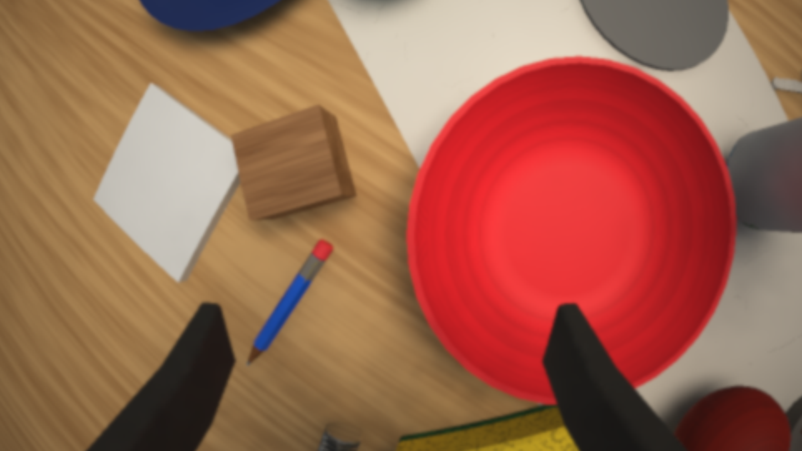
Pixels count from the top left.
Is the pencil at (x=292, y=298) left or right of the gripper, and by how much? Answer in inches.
1.9 in to the left
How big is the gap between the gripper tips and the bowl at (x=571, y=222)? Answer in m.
0.128 m
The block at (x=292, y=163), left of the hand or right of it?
Left
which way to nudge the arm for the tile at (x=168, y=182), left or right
Left
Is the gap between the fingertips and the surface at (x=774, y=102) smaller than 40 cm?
Yes
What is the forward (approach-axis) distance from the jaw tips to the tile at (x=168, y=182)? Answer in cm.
13.0 cm
